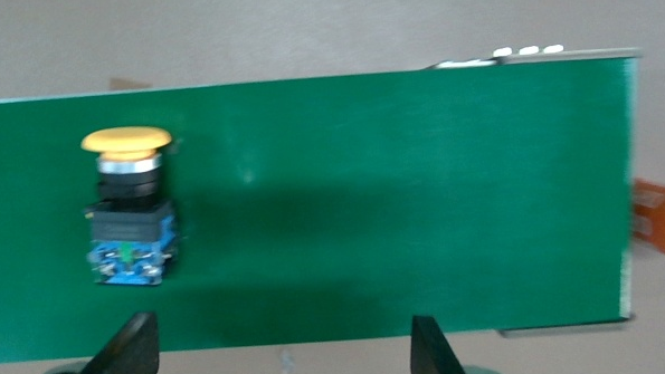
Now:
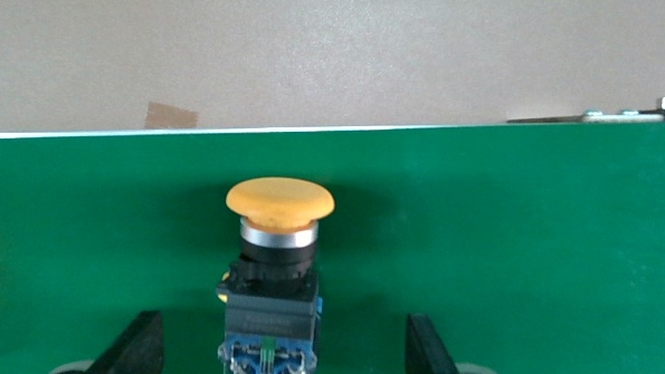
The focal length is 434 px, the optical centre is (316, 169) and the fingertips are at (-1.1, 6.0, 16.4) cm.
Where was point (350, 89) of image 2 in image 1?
[275, 59]
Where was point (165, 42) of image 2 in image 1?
[120, 27]
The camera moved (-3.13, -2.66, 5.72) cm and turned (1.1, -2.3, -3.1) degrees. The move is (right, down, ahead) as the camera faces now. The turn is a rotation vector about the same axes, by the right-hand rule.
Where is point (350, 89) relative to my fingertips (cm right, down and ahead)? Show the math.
Same point in image 1: (275, 59)
Lens distortion: small
Corrected for the turn = (275, 59) rotated by (-1.1, 2.3, 3.1) degrees = (298, 67)
Parallax in x = 298 - 350 = -52 px
Pixels from centre = 298 - 316 = -18 px
Depth = (focal length × move right - pixels from centre × move ahead) / parallax = (434 × (-3.13) - (-18) × 5.72) / (-52) = (-1358.42 - (-102.96)) / (-52) = -1255.46 / (-52) = 24.1 cm
Right of the camera = (x - centre x) × depth / focal length = (350 - 316) × 24.1 / 434 = 1.9 cm
Down from the camera = (y - centre y) × depth / focal length = (89 - 169) × 24.1 / 434 = -4.4 cm
Offset = (right, down, depth) - fingertips = (1.9, -4.4, 24.1) - (-1.1, 6.0, 16.4) = (3.0, -10.4, 7.7) cm
Between the fingers? no
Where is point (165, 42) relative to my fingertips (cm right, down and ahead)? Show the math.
Same point in image 1: (120, 27)
Lens distortion: small, but the parallax is too slight for a reliable depth
Depth ≈ 24.1 cm
Right of the camera = (x - centre x) × depth / focal length = (165 - 316) × 24.1 / 434 = -8.4 cm
Down from the camera = (y - centre y) × depth / focal length = (42 - 169) × 24.1 / 434 = -7.1 cm
Offset = (right, down, depth) - fingertips = (-8.4, -7.1, 24.1) - (-1.1, 6.0, 16.4) = (-7.3, -13.1, 7.7) cm
Between the fingers? no
